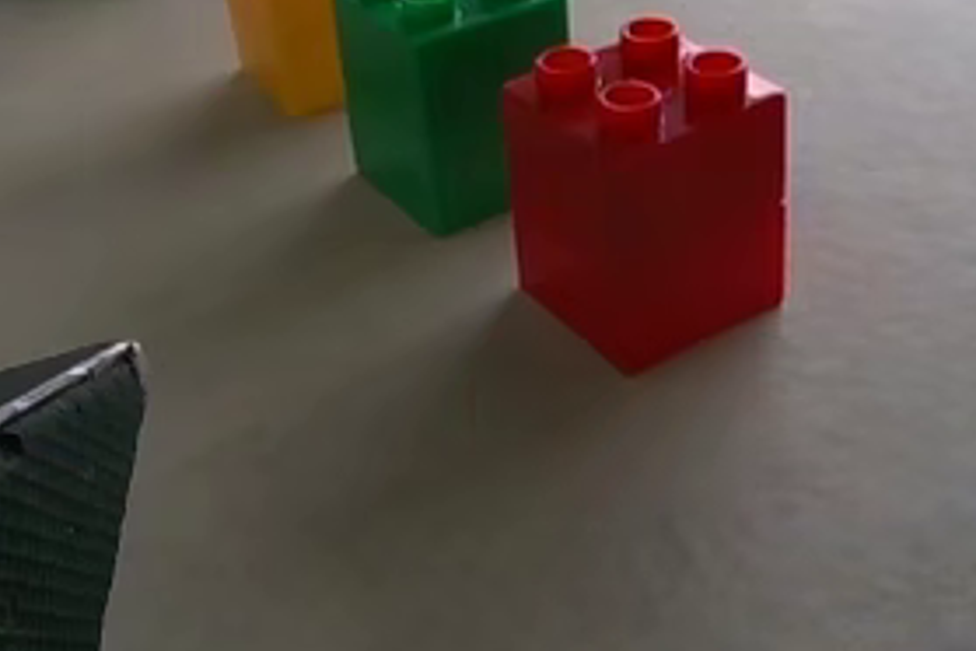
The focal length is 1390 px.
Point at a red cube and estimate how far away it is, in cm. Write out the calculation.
Pixel: (645, 141)
Edge pixels: (512, 196), (785, 196)
Size in the image = 785 - 512 = 273 px
True size ≈ 4.0 cm
Depth = focal length · true size / size in the image = 1390 · 4.0 / 273 = 20.4 cm
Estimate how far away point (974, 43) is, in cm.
27.7
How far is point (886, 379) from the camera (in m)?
0.20
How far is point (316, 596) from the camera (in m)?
0.17
